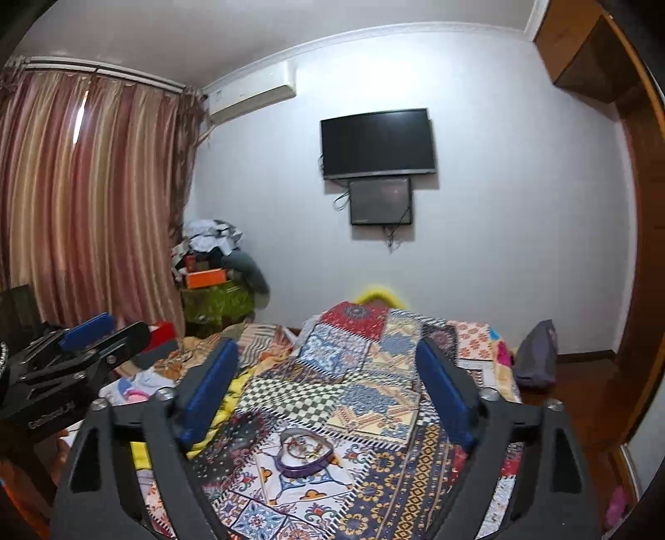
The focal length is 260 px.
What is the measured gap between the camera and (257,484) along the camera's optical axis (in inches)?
11.83

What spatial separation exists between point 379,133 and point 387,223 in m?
0.57

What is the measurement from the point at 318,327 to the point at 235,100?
192.4 cm

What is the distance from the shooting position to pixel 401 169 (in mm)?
1391

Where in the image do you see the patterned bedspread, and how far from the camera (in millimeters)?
[353, 386], 559 millimeters

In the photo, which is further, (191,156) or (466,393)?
(191,156)

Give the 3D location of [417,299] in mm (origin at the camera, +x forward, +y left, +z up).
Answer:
(1579, -602, -161)

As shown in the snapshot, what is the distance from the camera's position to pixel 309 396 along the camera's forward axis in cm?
51.8

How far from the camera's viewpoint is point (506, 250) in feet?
4.22

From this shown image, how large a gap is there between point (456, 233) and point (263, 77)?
1.82 meters

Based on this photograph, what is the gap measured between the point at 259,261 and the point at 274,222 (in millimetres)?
332

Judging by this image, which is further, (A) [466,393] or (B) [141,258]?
(B) [141,258]

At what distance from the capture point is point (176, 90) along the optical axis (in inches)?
64.30

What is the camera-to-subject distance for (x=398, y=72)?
128.9cm

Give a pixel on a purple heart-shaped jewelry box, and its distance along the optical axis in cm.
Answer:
(306, 453), 36.2 cm

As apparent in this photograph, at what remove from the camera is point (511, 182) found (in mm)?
1188

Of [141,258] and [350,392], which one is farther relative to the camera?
[141,258]

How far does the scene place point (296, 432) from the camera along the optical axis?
40.6cm

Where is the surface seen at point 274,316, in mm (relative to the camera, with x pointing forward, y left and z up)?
(2025, 396, -337)
